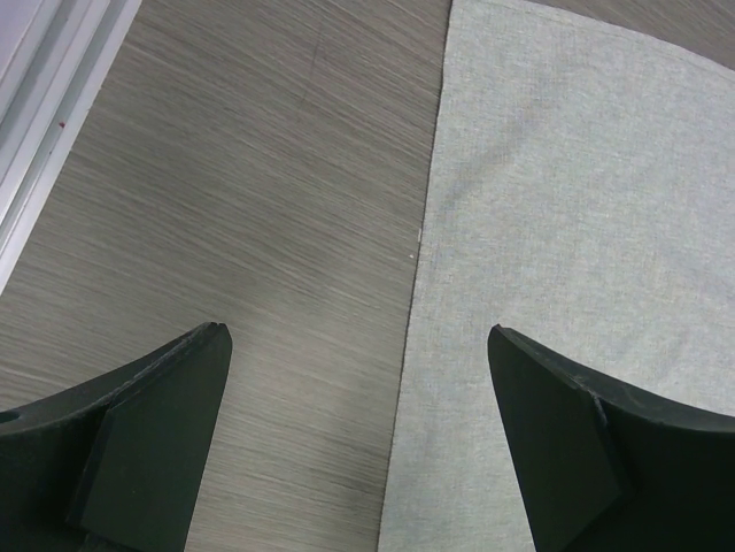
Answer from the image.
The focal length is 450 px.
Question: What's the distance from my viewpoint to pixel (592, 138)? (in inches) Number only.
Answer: 15.4

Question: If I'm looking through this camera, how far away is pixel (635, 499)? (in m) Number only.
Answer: 0.071

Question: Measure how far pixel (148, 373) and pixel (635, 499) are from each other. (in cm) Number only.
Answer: 9.5

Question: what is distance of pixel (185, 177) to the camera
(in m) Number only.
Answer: 0.309

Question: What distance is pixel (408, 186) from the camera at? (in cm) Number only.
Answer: 35.2

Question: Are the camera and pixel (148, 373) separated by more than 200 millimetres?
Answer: nope

